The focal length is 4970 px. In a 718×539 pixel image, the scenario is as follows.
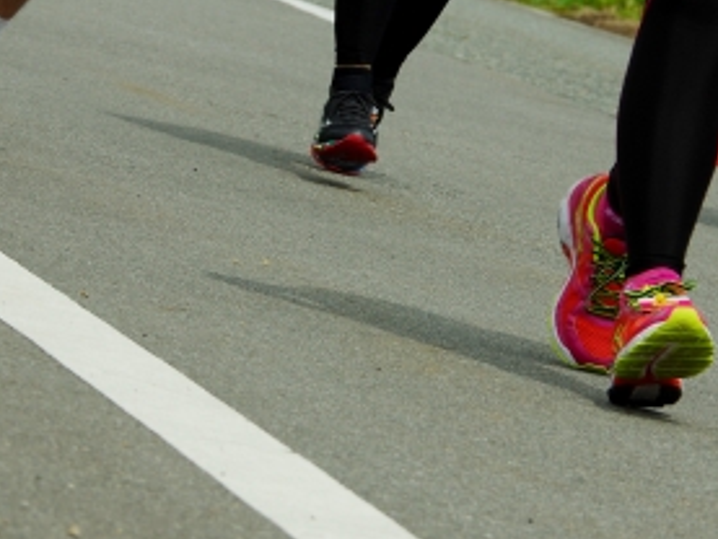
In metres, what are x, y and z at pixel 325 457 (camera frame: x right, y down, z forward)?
(-0.04, 0.24, 6.46)

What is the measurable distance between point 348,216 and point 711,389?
224 centimetres

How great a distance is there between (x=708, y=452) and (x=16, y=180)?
258 centimetres

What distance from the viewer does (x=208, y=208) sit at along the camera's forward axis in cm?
1013

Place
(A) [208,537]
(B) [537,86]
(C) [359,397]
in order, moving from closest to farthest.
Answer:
1. (A) [208,537]
2. (C) [359,397]
3. (B) [537,86]

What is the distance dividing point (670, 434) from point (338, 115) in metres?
3.85

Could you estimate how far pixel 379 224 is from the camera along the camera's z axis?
10.7 meters

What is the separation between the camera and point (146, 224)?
30.9 feet

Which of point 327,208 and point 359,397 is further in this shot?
point 327,208

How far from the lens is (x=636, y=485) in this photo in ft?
22.4

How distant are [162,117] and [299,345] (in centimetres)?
477

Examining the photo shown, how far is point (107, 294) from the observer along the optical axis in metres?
7.91

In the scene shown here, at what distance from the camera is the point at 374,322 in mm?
8455

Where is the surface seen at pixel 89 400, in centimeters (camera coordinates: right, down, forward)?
(-35, 17, 652)

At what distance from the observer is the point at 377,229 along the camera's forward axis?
34.6ft

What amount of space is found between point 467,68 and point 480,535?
11.8m

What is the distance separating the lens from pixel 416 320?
8689 millimetres

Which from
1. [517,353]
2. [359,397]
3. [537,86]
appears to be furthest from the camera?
[537,86]

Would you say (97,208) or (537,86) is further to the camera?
(537,86)

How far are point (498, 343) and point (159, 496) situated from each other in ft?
9.34

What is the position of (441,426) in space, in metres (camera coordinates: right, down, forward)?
(0.12, 0.22, 7.09)

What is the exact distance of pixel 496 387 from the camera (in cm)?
779

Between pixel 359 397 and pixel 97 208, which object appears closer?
pixel 359 397
